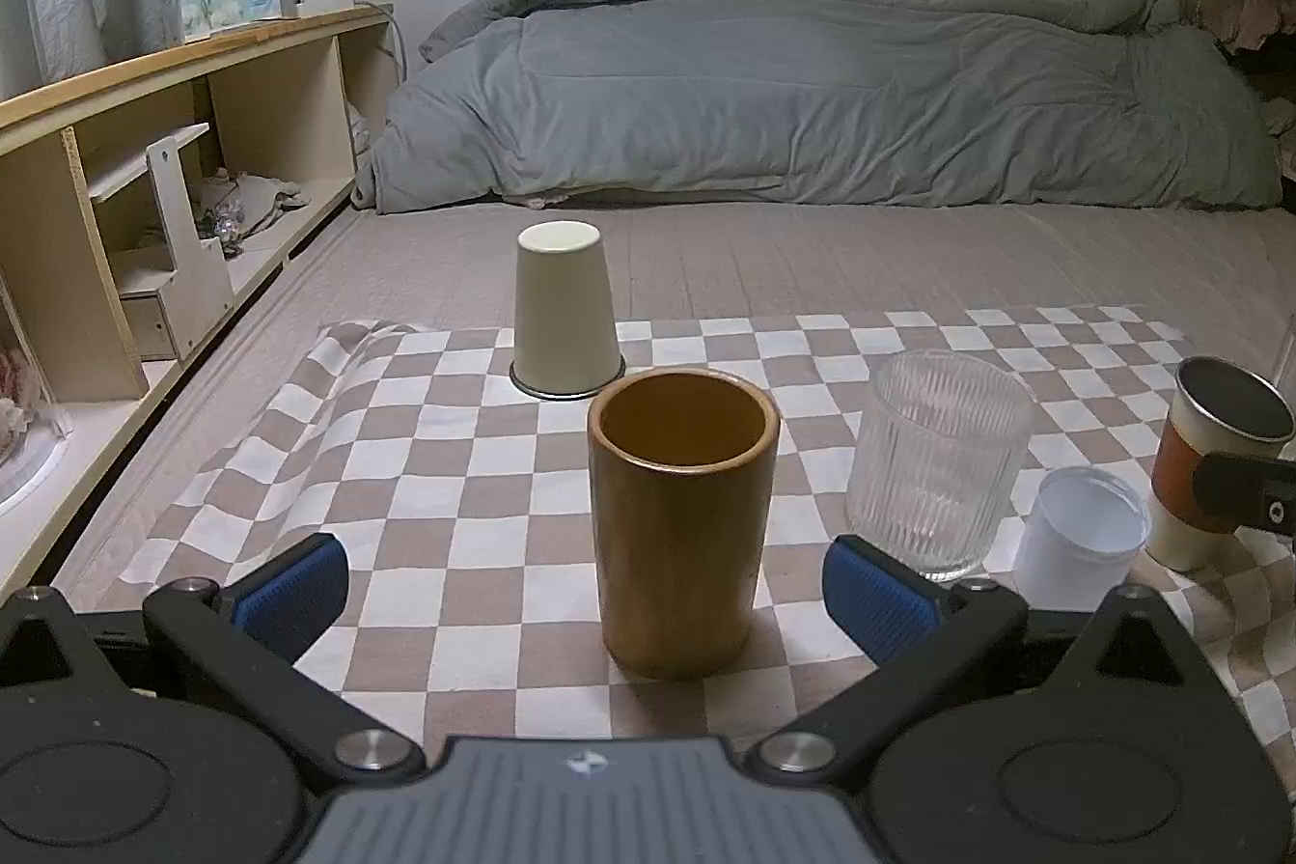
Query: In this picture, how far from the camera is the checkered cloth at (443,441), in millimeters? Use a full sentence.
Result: Along the camera's viewing axis, the checkered cloth at (443,441) is 454 millimeters out.
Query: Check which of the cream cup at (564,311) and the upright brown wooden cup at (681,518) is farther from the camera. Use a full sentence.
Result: Of the two, the cream cup at (564,311) and the upright brown wooden cup at (681,518), the farther is the cream cup.
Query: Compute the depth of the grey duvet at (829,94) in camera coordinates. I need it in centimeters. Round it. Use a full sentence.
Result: Measured from the camera, the grey duvet at (829,94) is 106 centimeters away.
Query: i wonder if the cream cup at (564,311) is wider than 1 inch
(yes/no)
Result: yes
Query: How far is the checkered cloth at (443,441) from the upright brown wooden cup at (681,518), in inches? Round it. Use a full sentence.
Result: A string stretched from the checkered cloth at (443,441) to the upright brown wooden cup at (681,518) would measure 10 inches.
